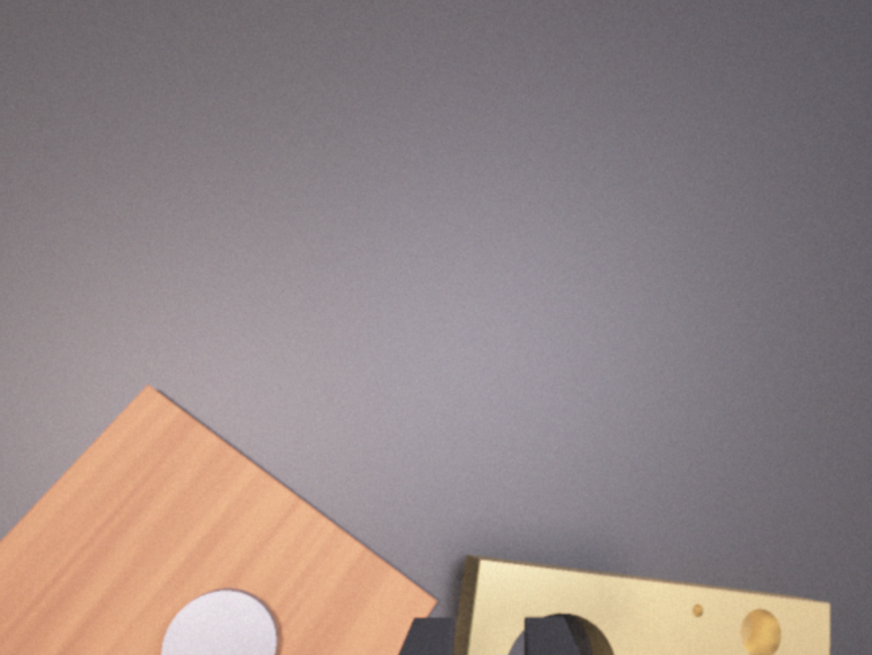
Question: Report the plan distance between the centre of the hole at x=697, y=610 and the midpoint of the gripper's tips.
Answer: 13 centimetres

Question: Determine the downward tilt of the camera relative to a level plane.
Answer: 72°

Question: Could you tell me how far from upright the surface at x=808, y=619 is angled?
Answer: 90°

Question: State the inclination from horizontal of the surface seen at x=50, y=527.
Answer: 0°

